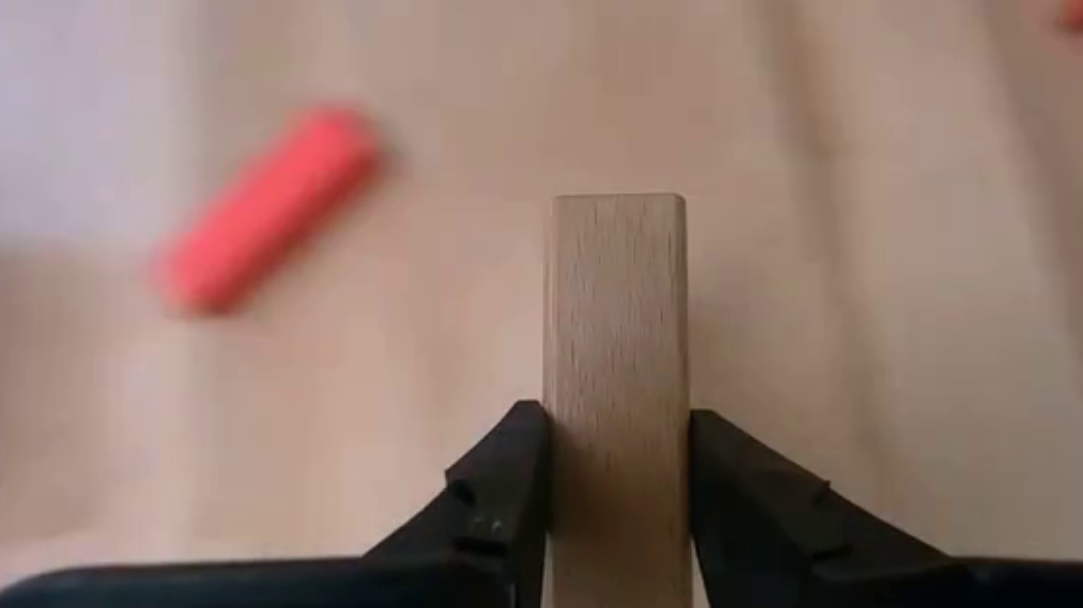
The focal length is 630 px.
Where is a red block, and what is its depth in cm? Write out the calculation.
Position in the image: (274, 208)
Opposite edges: (239, 181), (297, 241)
Span in the image = sqrt((297 - 239)^2 + (241 - 181)^2) = 83 px
Physical span: about 2.4 cm
Depth = focal length * physical span / span in the image = 630 * 2.4 / 83 = 18.2 cm
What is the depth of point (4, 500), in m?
0.209
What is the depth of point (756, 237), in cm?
15.8
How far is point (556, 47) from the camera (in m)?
0.182
